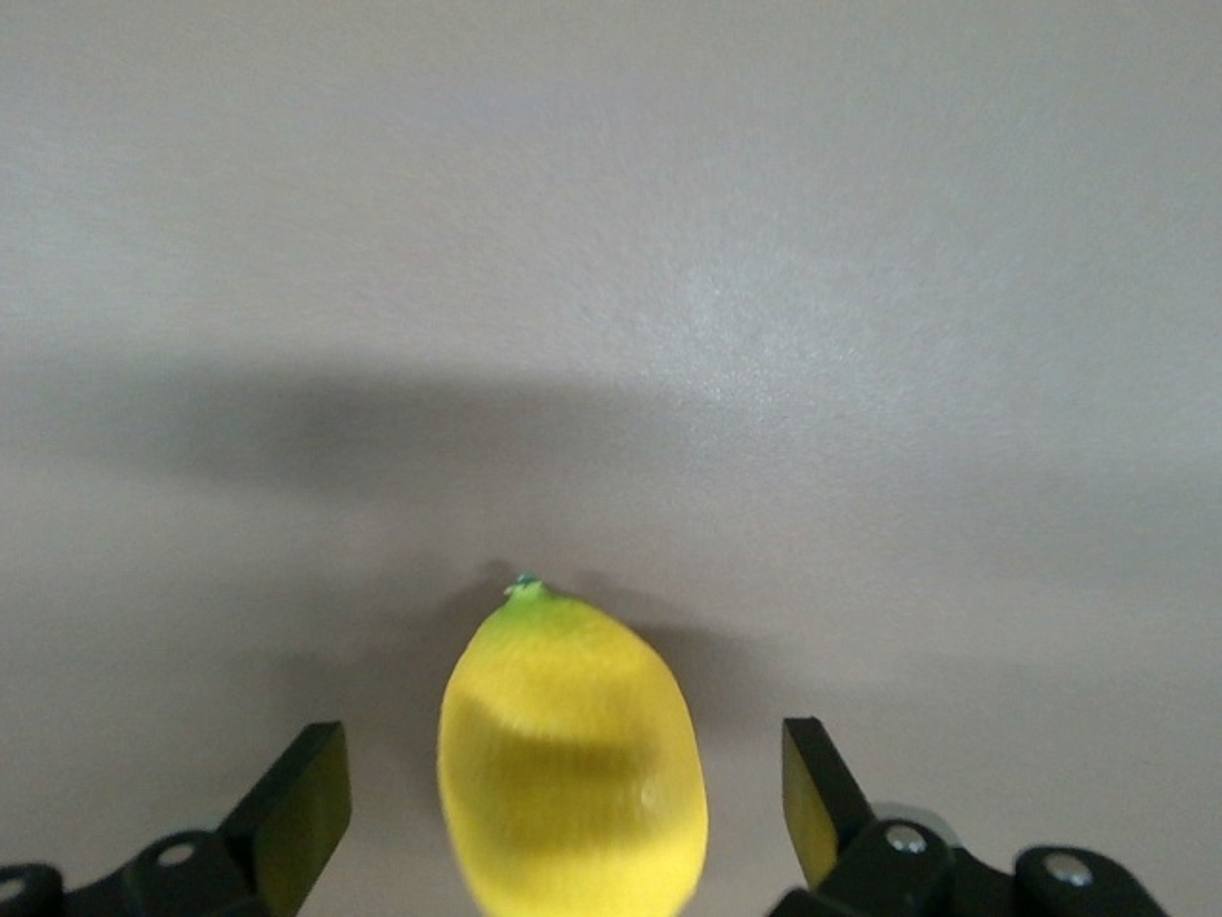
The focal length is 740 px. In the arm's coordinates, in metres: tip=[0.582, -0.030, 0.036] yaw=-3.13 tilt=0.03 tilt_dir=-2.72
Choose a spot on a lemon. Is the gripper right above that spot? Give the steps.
Lemon: pixel (569, 765)
Going straight down, the gripper lands at: (567, 730)
Offset right in the image ≈ 0.001 m
Offset up in the image ≈ 0.000 m
Image right, in the arm's axes = (cos(yaw), sin(yaw)) = (cos(-3.13), sin(-3.13)) = (-1.000, -0.012)
Image up, in the arm's axes = (-sin(yaw), cos(yaw)) = (0.012, -1.000)
Move = offset right × image right + offset up × image up = 0.001 × (-1.000, -0.012) + 0.000 × (0.012, -1.000) = (-0.001, 0.000) m
New position = tip + move = (0.582, -0.030) + (-0.001, 0.000) = (0.581, -0.030) m
Length of the move = √((-0.001)² + 0.000²) = 0.001 m
Lined up (within 0.02 m)? 0.001 < 0.02, so yes
